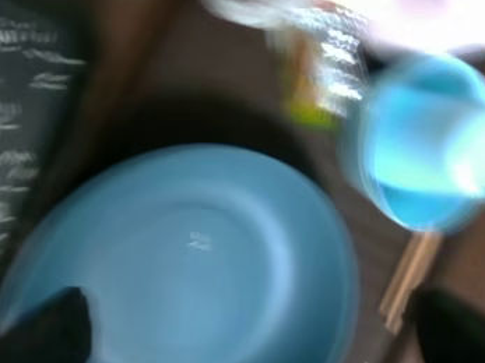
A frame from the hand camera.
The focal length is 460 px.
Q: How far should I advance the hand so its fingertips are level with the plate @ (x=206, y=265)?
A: 164 mm
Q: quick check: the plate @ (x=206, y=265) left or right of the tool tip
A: left
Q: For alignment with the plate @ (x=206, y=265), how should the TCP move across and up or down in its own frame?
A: 28 mm to the left, 129 mm down
